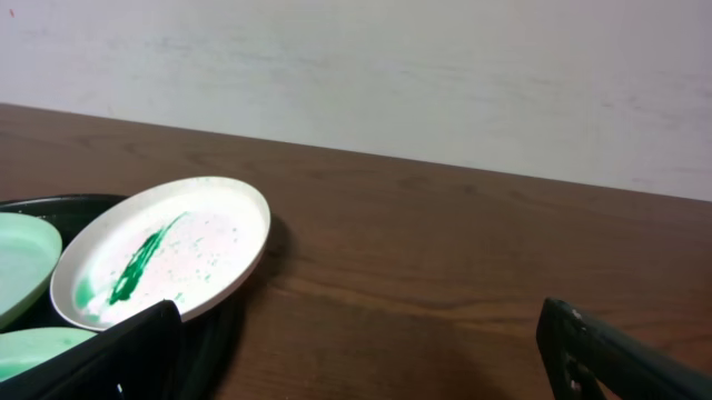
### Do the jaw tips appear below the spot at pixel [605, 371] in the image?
no

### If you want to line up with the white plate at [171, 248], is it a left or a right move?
left

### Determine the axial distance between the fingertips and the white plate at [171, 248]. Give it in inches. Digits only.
8.3

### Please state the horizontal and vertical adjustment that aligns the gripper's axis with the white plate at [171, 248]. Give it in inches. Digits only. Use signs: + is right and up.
-6.7, -4.3

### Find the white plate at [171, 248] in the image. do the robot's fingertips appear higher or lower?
lower

